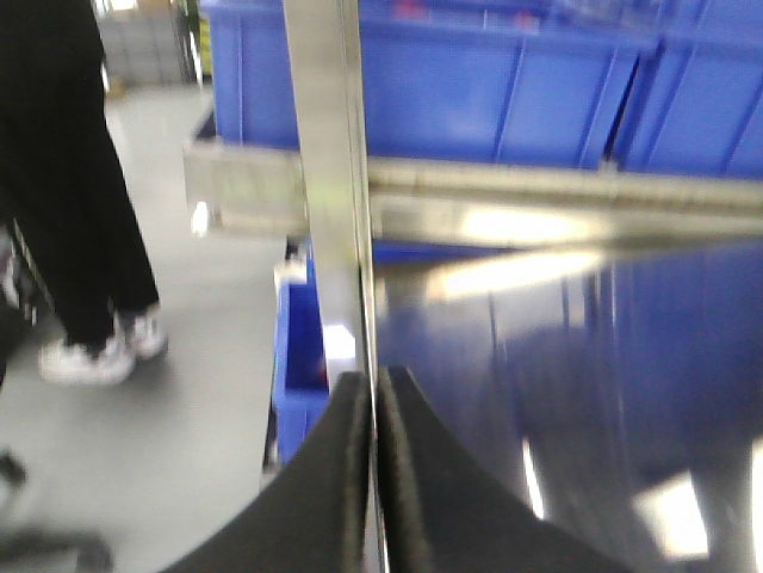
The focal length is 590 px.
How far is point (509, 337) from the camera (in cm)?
51.1
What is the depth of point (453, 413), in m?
0.436
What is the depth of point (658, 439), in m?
0.407
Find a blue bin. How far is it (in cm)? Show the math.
Position in the image: (693, 122)
Edge pixels: (689, 31), (689, 173)
Size in pixels = 173 - 31 = 142 px
Actual size ≈ 16.4 cm
Depth = focal length × actual size / size in pixels = 590 × 16.4 / 142 = 68.1 cm
